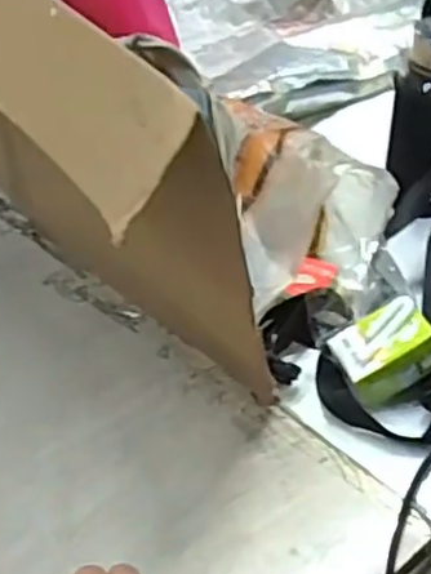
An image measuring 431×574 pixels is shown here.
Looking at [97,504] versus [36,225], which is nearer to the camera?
[97,504]

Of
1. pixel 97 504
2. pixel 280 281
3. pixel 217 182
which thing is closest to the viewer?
pixel 217 182

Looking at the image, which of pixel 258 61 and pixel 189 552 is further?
pixel 258 61

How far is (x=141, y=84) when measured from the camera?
18.41 inches

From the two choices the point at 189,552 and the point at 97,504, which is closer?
the point at 189,552

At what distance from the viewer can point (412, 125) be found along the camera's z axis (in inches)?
30.57

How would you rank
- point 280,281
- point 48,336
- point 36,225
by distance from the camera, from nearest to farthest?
point 280,281, point 48,336, point 36,225

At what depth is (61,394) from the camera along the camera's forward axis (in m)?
0.654

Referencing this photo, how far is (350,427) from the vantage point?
58.4 centimetres

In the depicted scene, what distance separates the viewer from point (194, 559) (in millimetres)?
506

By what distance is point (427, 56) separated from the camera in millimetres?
739

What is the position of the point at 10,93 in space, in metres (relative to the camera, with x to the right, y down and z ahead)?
(-0.142, -0.134, 0.591)

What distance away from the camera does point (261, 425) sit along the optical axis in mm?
598

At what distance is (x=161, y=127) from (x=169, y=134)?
0.034 ft

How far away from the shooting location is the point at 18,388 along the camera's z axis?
0.662 metres

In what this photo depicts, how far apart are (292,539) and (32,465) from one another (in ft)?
0.688

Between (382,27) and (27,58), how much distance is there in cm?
63.3

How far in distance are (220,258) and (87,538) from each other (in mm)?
212

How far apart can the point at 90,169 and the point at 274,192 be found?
0.219m

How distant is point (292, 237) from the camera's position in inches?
25.85

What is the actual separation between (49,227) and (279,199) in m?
0.264

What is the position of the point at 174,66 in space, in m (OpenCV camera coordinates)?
(-0.034, -0.189, 0.723)

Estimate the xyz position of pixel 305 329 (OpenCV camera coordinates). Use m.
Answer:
(0.072, 0.035, 0.634)
